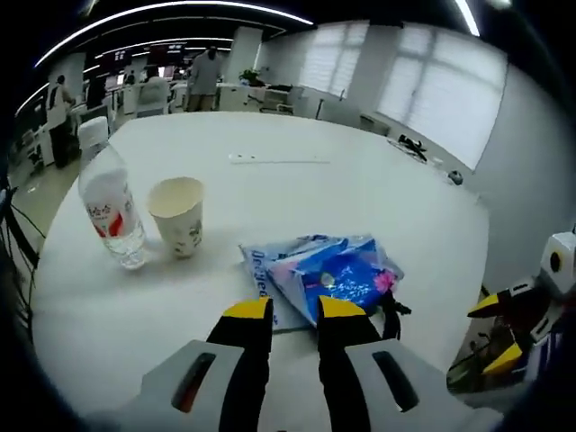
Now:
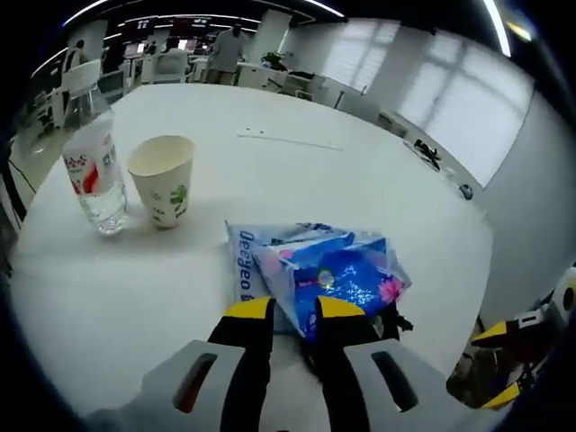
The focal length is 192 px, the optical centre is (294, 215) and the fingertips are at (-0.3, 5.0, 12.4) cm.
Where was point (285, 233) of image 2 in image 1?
[289, 247]
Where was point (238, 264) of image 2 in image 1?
[256, 278]
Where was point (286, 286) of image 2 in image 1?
[298, 289]
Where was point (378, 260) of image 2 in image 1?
[370, 258]
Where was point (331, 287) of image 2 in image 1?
[333, 285]
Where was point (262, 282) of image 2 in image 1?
[276, 289]
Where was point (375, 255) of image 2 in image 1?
[367, 254]
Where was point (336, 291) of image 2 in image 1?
[337, 288]
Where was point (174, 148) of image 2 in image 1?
[187, 189]
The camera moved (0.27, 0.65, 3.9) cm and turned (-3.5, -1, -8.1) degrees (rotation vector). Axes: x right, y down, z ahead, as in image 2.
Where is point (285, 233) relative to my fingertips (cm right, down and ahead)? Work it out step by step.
Same point in image 1: (289, 247)
Lens distortion: small
Corrected for the turn = (289, 247) rotated by (3.5, 1, 8.1) degrees = (289, 234)
Disparity in x = 289 - 285 = 4 px, too small to triangulate
Estimated depth: about 21.8 cm
Right of the camera = (x - centre x) * depth / focal length = (285 - 294) * 21.8 / 192 = -1.0 cm
Down from the camera = (y - centre y) * depth / focal length = (233 - 215) * 21.8 / 192 = 2.0 cm
Offset = (right, down, depth) - fingertips = (-1.0, 2.0, 21.8) - (-0.3, 5.0, 12.4) = (-0.7, -3.0, 9.4) cm
Between the fingers? no
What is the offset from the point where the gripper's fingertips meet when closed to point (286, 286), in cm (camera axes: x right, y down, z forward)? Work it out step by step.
Same point in image 1: (298, 289)
Lens distortion: too large to triangulate
Estimated depth: about 13.2 cm
Right of the camera: about -0.6 cm
Down from the camera: about 5.2 cm
Offset = (right, down, depth) - fingertips = (-0.6, 5.2, 13.2) - (-0.3, 5.0, 12.4) = (-0.3, 0.2, 0.8) cm
Between the fingers? maybe
